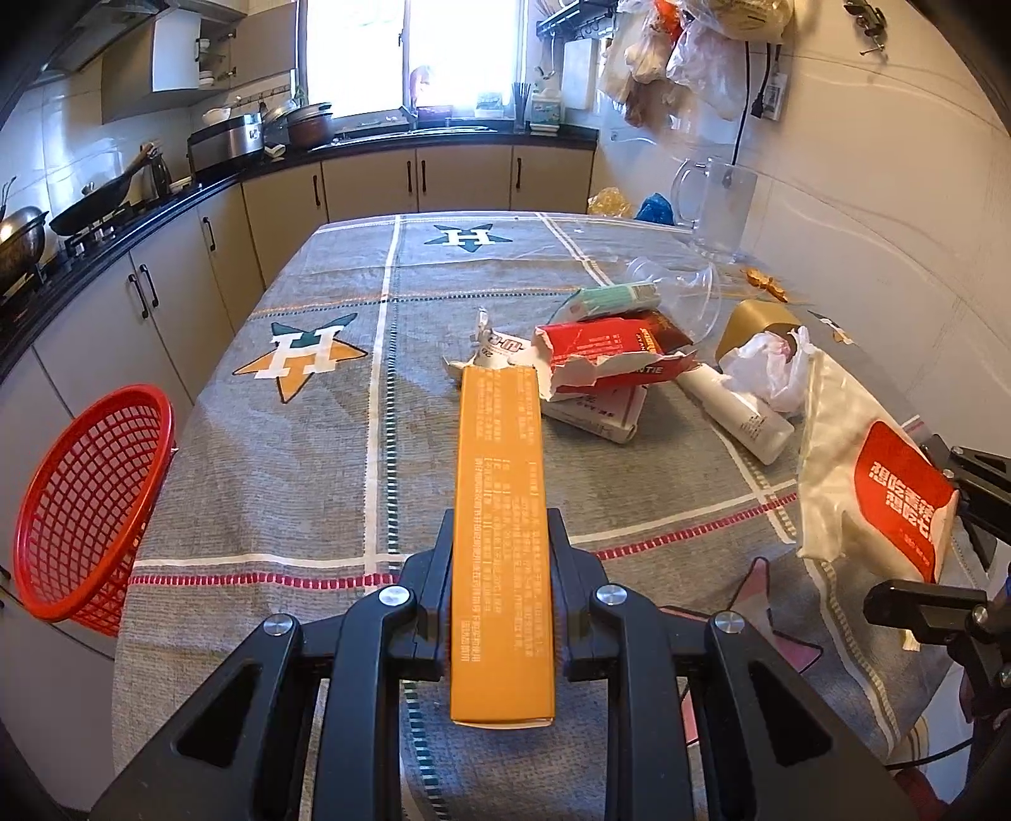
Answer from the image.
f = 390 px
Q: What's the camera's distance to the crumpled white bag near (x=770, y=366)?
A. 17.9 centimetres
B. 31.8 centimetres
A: A.
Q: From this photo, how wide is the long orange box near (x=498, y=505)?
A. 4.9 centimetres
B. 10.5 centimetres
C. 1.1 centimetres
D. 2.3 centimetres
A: D.
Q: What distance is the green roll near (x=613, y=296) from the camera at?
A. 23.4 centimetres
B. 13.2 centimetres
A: A.
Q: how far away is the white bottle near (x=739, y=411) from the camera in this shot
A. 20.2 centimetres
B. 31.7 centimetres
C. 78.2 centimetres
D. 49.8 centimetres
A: A.
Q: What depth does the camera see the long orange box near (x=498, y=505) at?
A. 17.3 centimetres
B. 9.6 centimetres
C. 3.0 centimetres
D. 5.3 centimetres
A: B.
